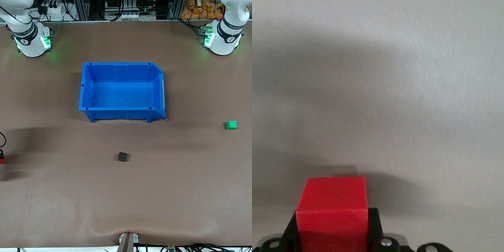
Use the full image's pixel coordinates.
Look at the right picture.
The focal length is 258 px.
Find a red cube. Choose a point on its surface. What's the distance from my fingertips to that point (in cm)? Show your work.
Where the fingertips would meet: pixel (336, 221), depth ≈ 16.4 cm
Red cube: pixel (332, 216), depth ≈ 12.1 cm
Forward = object depth − fingertip depth = 12.1 − 16.4 = -4.3 cm
Right of the fingertips ≈ 0.1 cm
Down from the fingertips ≈ -1.8 cm
Total distance = √(forward² + right² + down²) = √((-4.3)² + 0.1² + (-1.8)²) = 4.7 cm
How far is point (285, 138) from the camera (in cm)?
16.4
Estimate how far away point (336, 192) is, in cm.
13.8
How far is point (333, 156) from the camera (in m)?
0.166
